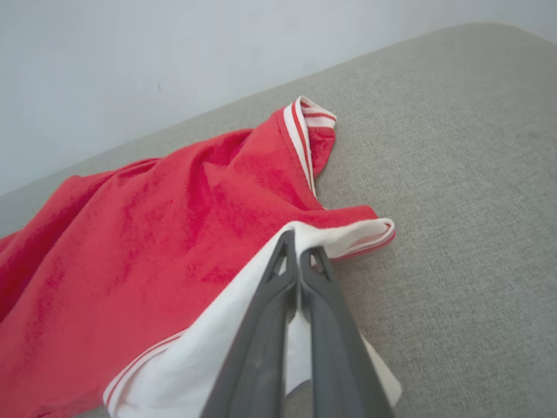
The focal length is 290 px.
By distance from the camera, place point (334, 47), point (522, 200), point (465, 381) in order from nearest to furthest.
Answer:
1. point (465, 381)
2. point (522, 200)
3. point (334, 47)

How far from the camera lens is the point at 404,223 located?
0.18 meters

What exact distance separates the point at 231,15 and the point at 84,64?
0.827 ft

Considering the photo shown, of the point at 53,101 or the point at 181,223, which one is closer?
the point at 181,223

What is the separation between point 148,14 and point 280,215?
46.2 cm

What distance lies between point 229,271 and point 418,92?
0.766 feet

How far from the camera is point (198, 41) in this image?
1.608 feet

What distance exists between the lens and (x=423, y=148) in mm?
211

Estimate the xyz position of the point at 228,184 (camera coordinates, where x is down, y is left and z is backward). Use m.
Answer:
(-0.016, 0.032, -0.190)

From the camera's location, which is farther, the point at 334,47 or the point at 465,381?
the point at 334,47

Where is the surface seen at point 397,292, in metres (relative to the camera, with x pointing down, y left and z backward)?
(0.047, -0.067, -0.151)

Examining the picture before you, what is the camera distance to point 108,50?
0.49 metres

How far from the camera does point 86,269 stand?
0.21 metres

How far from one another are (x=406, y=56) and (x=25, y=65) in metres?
0.58

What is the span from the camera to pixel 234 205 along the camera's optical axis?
18.6cm

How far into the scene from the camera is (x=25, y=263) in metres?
0.23

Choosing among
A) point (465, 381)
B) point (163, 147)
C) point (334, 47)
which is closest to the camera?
point (465, 381)

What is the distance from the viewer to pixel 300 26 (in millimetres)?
482

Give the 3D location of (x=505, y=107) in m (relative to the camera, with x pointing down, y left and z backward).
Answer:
(-0.084, -0.183, -0.214)

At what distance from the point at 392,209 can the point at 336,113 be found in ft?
0.43

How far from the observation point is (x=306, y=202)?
0.576 feet

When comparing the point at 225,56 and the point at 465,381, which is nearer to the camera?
the point at 465,381

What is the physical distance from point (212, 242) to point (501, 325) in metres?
0.18
